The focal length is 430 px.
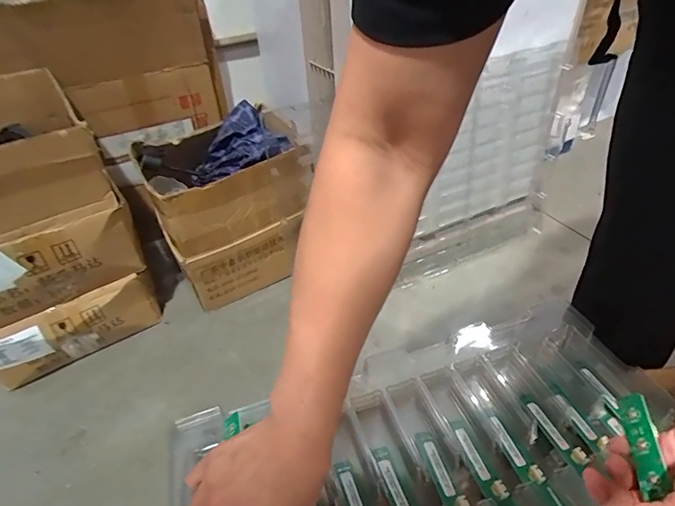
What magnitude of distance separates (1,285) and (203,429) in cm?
49.4

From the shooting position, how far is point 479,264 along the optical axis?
1.036m

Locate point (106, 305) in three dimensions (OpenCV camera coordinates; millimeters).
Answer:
(-444, 101, 834)

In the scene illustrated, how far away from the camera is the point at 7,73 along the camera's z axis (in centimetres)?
77.1

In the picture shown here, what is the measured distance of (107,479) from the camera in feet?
2.339

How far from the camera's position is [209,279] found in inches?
35.98

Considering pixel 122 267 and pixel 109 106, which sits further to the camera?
pixel 109 106

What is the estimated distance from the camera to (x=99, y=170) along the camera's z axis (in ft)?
2.332

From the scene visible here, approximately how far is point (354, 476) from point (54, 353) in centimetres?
69.7

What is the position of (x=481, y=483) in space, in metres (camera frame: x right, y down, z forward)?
(0.125, 0.199, 0.375)

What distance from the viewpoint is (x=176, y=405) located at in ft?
2.647

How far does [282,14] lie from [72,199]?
62.8 centimetres

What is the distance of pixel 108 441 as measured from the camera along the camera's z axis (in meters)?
0.757

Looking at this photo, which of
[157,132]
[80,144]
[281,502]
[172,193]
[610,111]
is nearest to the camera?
[281,502]

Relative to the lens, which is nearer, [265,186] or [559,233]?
[265,186]

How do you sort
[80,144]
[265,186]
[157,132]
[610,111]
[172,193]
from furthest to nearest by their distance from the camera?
[610,111]
[157,132]
[265,186]
[172,193]
[80,144]

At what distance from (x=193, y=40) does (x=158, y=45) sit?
3.68 inches

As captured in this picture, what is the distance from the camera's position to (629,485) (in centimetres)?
30.3

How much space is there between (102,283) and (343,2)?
2.121 ft

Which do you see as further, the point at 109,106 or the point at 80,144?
the point at 109,106

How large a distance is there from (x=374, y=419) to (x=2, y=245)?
64.2 centimetres

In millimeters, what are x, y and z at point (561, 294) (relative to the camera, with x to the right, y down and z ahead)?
(488, 91, 945)

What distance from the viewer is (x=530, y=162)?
3.355 ft
